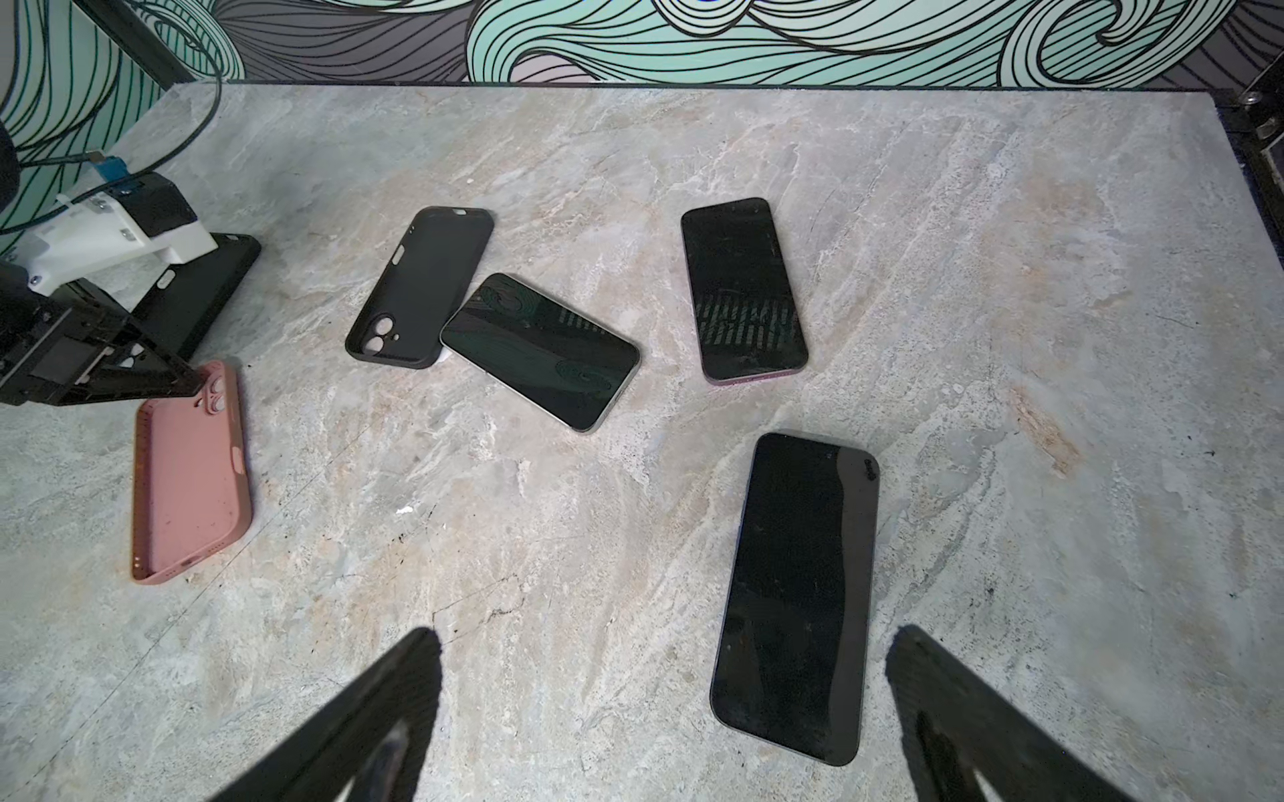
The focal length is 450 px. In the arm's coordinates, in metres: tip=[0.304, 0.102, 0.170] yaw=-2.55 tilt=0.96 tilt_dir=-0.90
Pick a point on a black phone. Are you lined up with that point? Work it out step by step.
Black phone: pixel (786, 689)
Going straight down, the gripper lands at: (691, 652)
Gap right in the image: about 0.046 m
Gap up in the image: about -0.015 m
Image right, in the arm's axes = (cos(yaw), sin(yaw)) = (cos(-2.55), sin(-2.55)) = (-0.830, -0.558)
Image up, in the arm's axes = (-sin(yaw), cos(yaw)) = (0.558, -0.830)
Move = gap right * image right + gap up * image up = 0.046 * (-0.830, -0.558) + (-0.015) * (0.558, -0.830) = (-0.047, -0.013) m
New position = tip + move = (0.304, 0.102) + (-0.047, -0.013) = (0.257, 0.089) m
Length of the move = sqrt((-0.047)^2 + (-0.013)^2) = 0.049 m
Lined up (within 0.02 m)? 0.049 >= 0.02, so no
